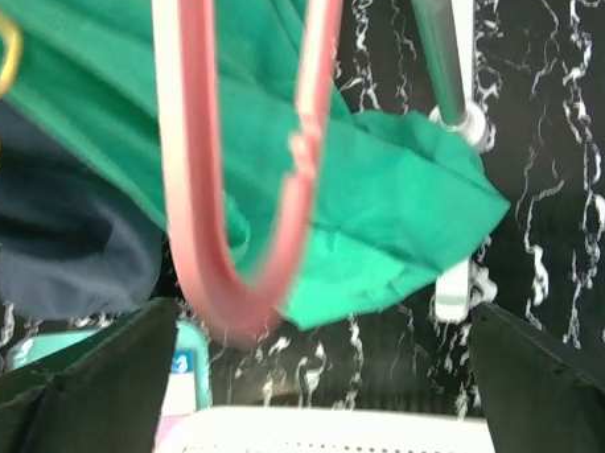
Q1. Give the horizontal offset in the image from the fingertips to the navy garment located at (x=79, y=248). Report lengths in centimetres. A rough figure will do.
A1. Left 17 centimetres

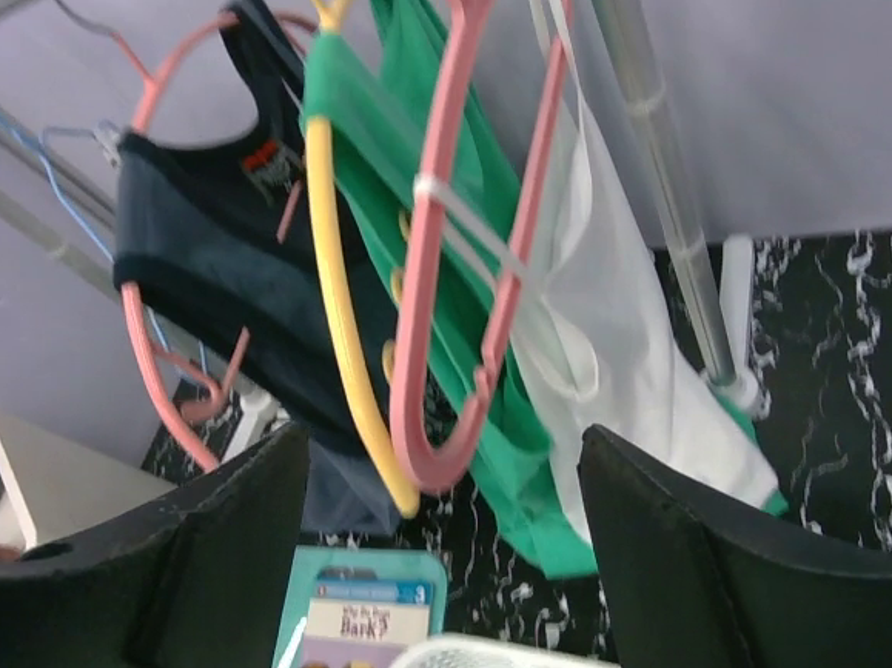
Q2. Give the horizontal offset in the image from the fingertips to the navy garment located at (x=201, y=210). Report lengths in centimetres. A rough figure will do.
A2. Left 15 centimetres

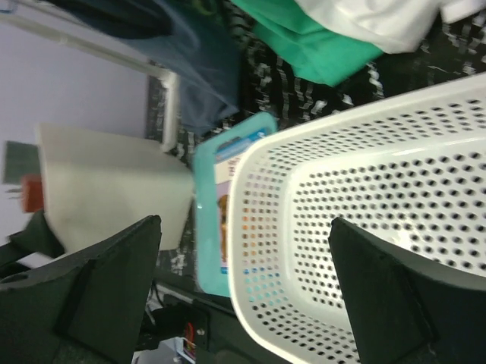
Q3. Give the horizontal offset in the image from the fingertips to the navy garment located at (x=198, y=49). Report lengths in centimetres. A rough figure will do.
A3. Left 6 centimetres

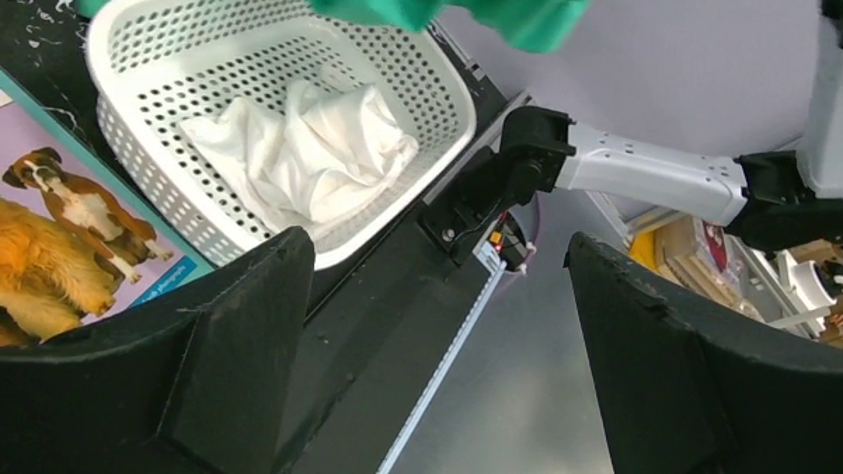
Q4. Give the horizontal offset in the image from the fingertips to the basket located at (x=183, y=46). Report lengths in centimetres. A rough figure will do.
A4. Left 23 centimetres

